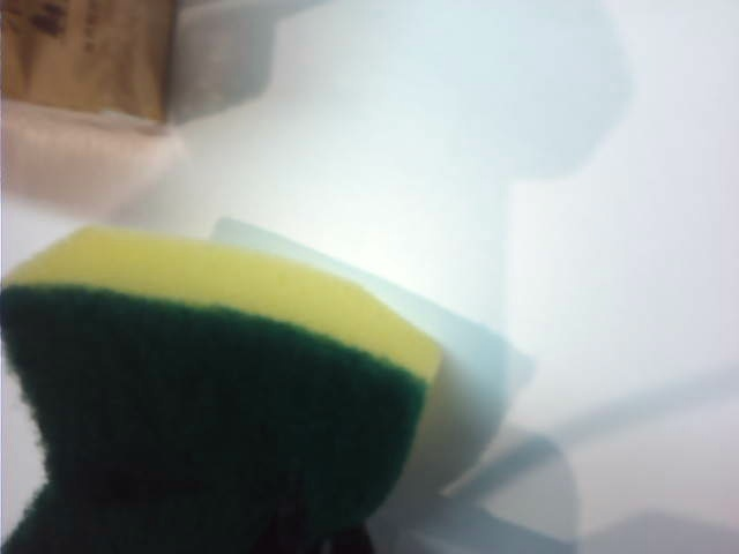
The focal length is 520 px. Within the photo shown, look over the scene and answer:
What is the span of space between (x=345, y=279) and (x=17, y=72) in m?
0.071

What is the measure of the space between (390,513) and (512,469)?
0.026 meters

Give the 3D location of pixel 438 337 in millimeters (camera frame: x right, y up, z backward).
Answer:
(11, -11, -91)

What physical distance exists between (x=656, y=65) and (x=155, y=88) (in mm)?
95

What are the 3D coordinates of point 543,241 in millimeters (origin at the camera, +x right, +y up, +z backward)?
(26, 5, -81)

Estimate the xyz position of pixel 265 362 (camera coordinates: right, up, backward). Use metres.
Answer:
(-0.017, -0.014, -0.082)

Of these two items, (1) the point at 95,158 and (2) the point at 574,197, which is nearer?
(2) the point at 574,197

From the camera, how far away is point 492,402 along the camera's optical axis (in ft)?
0.285

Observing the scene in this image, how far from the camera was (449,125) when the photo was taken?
0.280 feet

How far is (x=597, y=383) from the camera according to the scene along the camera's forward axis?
79mm

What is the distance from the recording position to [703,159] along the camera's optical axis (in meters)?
0.070

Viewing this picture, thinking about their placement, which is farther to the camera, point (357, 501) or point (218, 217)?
point (218, 217)

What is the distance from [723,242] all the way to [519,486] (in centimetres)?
4.8

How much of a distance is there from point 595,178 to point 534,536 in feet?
0.190

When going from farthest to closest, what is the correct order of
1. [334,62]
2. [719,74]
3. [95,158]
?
[95,158] > [334,62] > [719,74]

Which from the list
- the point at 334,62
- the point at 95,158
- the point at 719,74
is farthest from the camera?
the point at 95,158

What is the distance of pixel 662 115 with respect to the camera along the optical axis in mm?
72

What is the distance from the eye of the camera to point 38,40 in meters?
0.097

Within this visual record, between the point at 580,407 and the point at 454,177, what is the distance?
0.041m

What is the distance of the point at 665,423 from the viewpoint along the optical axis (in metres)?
0.075

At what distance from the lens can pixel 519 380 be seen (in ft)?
0.276

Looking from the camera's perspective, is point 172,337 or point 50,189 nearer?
point 172,337

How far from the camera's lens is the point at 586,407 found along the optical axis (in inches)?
3.14
